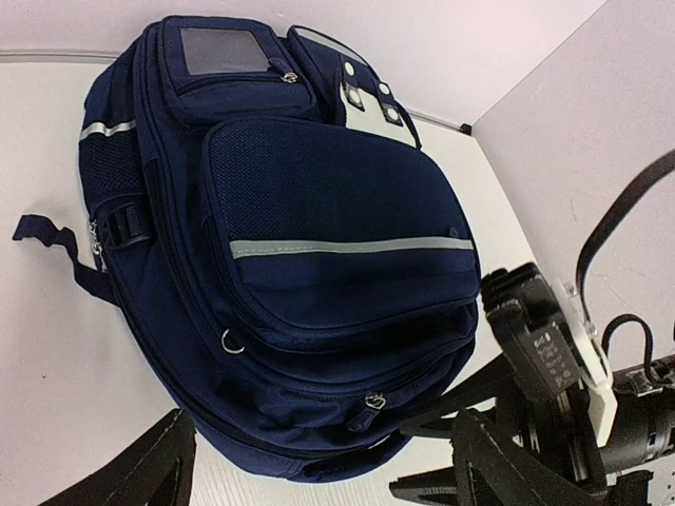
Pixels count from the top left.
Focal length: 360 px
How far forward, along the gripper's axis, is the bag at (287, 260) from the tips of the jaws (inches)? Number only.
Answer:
4.3
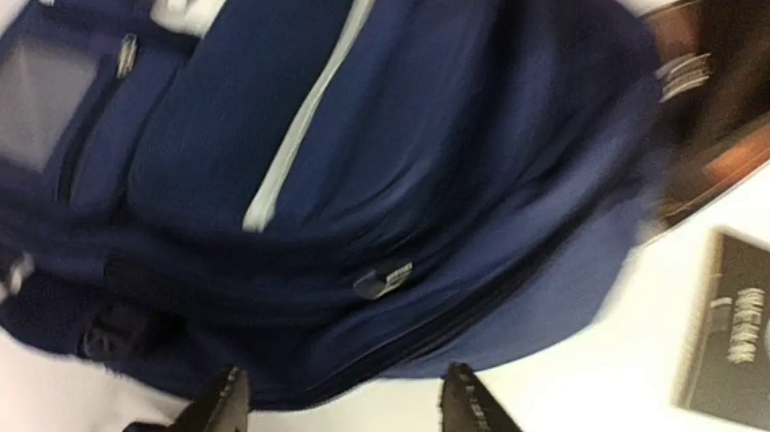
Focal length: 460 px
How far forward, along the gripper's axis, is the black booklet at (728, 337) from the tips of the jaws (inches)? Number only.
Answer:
2.1
